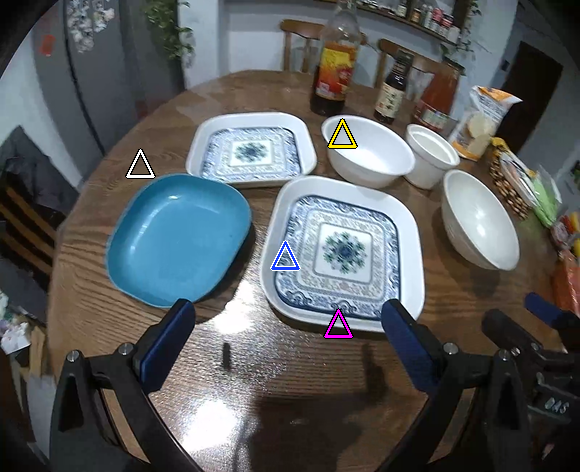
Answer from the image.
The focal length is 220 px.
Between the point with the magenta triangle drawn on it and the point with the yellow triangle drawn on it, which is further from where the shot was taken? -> the point with the yellow triangle drawn on it
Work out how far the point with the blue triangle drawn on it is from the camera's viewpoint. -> 19.3 centimeters
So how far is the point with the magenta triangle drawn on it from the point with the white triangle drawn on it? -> 31.3 centimeters
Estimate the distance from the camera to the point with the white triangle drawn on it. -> 24.7 centimeters
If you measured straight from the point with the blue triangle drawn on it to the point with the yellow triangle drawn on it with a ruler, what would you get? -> 19.4 centimeters
